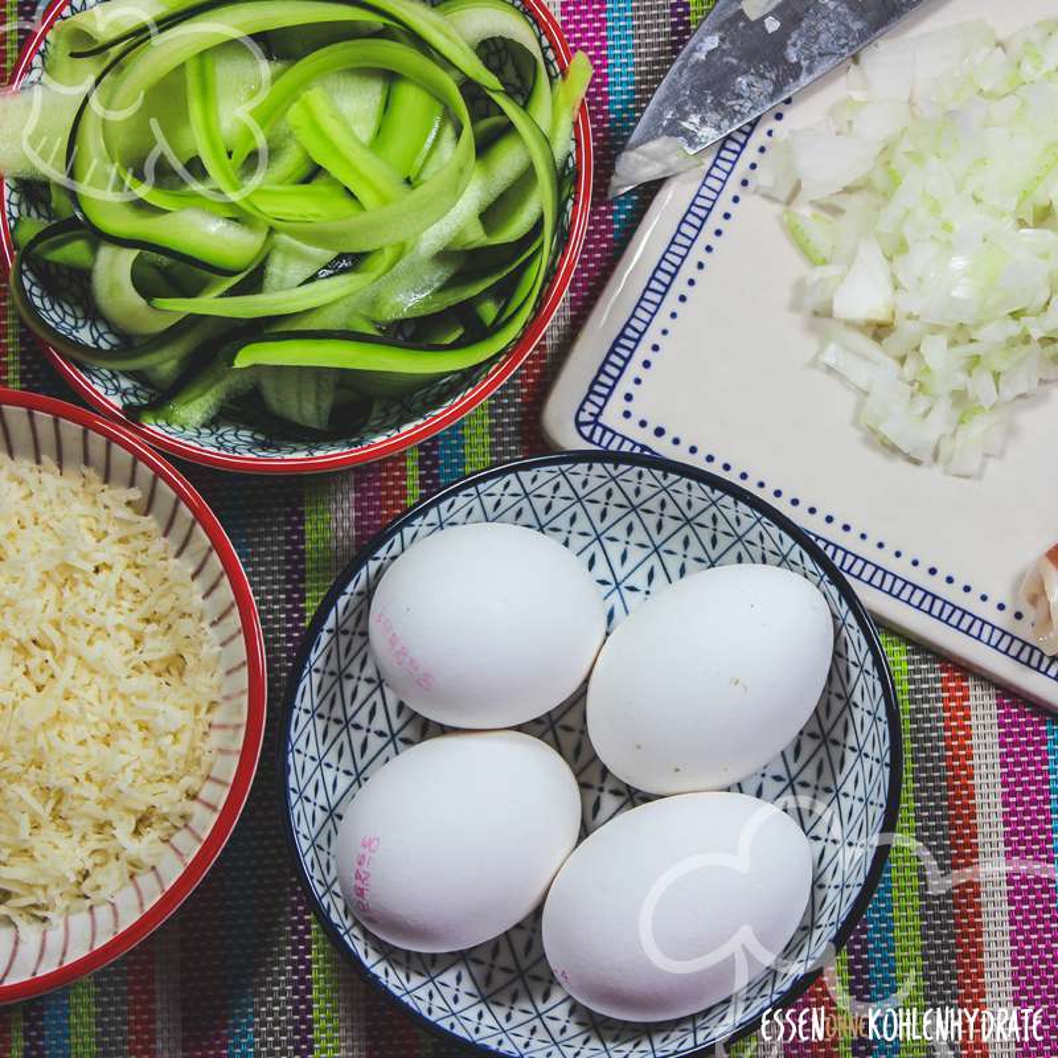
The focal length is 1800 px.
[INFO] the white egg at pixel x=676, y=905 distance from lens: 14.0 in
[INFO] the point at x=382, y=892 range from camera: 14.2 in
[INFO] the point at x=197, y=136 camera range: 14.2 in
[INFO] the point at x=411, y=594 to the white egg at pixel x=676, y=905 dist: 3.2 in
[INFO] the point at x=816, y=384 depth value: 16.4 in
[INFO] the point at x=411, y=594 depth from viewpoint: 14.4 in
